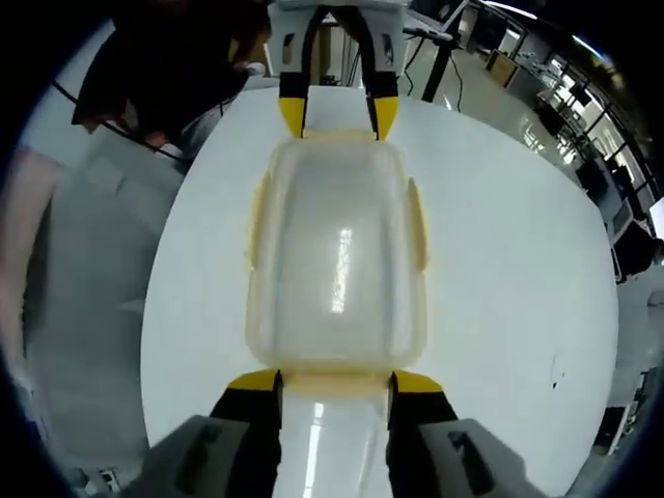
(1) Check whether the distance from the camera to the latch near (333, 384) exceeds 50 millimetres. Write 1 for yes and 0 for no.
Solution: 1
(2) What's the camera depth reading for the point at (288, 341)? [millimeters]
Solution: 168 millimetres
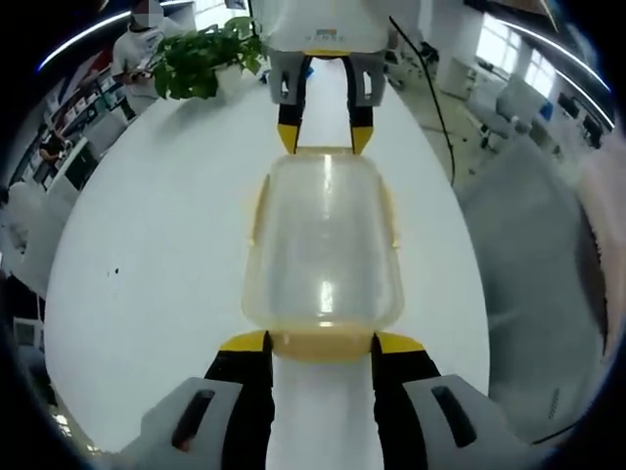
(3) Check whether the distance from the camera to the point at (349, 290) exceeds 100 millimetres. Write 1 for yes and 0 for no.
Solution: 1
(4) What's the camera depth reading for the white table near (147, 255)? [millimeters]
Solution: 248 millimetres
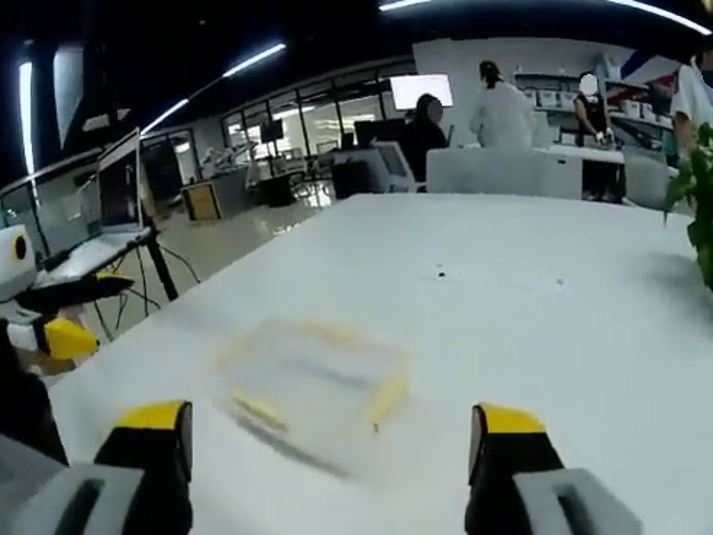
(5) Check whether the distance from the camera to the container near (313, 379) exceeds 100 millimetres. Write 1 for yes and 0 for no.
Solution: 1
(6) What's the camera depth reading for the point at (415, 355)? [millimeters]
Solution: 352 millimetres
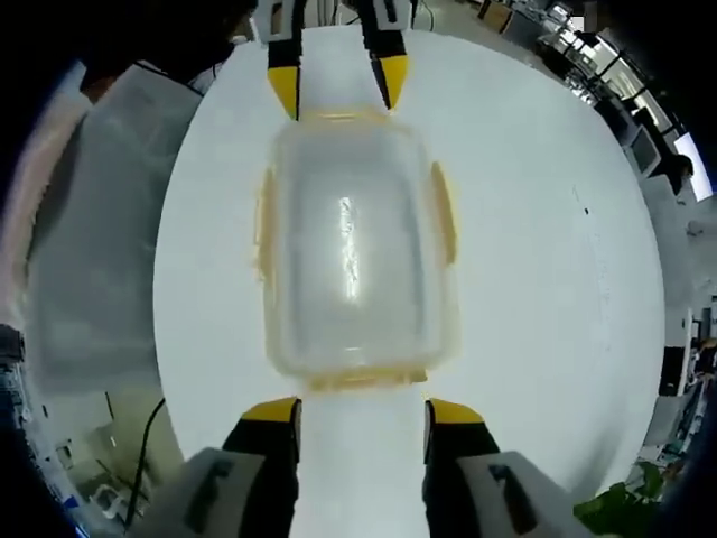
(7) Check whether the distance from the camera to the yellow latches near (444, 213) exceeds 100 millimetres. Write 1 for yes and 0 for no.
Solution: 1
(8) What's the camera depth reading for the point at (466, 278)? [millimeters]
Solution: 202 millimetres
